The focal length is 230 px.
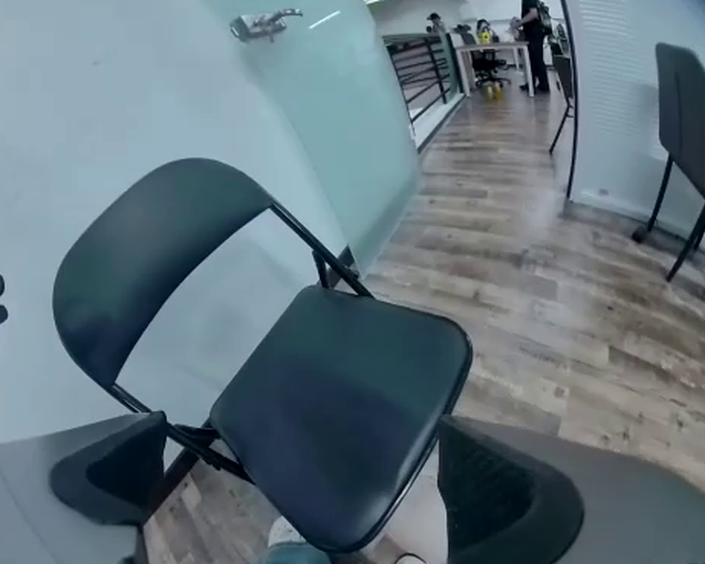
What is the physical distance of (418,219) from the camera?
1296 millimetres

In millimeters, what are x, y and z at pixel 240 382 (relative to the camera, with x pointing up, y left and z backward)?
(-214, 231, -418)

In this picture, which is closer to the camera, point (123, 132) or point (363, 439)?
point (363, 439)

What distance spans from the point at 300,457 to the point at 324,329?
238 mm

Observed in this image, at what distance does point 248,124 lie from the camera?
616 millimetres

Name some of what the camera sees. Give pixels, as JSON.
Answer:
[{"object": "lever door handle", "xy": [265, 25]}]

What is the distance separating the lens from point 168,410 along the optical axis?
0.530 meters

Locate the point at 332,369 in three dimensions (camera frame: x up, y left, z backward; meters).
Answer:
(-0.151, 0.031, -0.381)

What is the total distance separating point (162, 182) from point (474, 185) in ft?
5.177

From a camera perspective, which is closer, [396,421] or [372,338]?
[396,421]

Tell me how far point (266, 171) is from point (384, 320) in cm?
62.6

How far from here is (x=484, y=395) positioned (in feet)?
2.052

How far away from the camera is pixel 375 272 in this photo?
1103mm

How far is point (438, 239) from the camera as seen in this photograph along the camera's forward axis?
114.1 cm

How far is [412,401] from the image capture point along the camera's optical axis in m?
0.310

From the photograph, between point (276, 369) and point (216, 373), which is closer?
point (276, 369)

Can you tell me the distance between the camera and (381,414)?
0.307 metres

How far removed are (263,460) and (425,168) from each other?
194.7 cm
